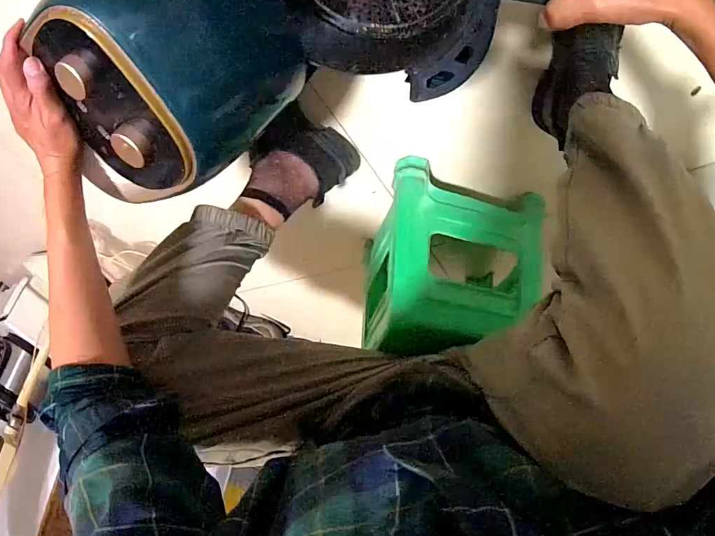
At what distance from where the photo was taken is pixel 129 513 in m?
0.21

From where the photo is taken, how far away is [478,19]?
0.27m

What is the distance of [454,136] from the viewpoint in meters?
0.67

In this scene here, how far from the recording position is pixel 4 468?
2.740ft

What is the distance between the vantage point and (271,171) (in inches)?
22.50

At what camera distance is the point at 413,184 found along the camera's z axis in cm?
64.9

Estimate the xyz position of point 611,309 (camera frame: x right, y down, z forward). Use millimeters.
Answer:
(105, 20, 158)

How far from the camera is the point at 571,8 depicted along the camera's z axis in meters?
0.21

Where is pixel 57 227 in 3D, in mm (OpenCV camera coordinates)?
(-261, -27, 312)

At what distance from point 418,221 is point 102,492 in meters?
0.51

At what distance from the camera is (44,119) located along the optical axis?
0.28 metres

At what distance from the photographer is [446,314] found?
556 millimetres

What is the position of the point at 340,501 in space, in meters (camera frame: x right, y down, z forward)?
(-0.010, 0.146, 0.241)
